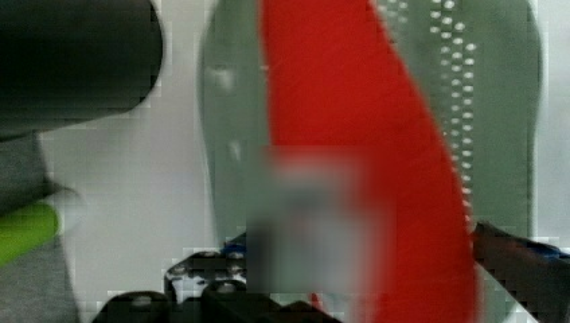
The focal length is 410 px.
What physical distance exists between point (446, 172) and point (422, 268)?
0.041 m

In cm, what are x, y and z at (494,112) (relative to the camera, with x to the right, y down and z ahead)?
(11.7, -2.7, 24.0)

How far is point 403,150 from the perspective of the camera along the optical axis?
17.4 centimetres

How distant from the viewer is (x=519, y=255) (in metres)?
0.138

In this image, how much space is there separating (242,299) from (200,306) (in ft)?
0.041

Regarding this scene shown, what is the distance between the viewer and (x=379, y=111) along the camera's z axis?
0.174 m

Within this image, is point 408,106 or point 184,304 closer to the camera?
point 184,304

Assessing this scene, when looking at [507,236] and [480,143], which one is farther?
[480,143]

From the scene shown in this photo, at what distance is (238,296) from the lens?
0.099 meters

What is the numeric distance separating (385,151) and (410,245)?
41 millimetres

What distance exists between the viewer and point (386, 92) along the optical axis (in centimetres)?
17.4

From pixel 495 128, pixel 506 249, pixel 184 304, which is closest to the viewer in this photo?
pixel 184 304

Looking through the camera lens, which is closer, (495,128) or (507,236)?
(507,236)

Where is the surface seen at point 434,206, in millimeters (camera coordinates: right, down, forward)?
(60, 20, 173)

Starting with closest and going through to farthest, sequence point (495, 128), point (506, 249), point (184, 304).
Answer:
point (184, 304), point (506, 249), point (495, 128)

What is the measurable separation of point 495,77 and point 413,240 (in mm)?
120

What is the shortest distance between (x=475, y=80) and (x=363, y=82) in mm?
99

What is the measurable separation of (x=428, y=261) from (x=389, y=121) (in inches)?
2.40

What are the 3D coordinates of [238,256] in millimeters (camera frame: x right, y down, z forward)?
(-16, 30, 126)

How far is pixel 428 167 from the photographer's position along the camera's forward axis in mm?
173

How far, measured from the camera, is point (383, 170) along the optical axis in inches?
6.97

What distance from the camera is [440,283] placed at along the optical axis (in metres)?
0.173

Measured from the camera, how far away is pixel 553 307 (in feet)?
0.393
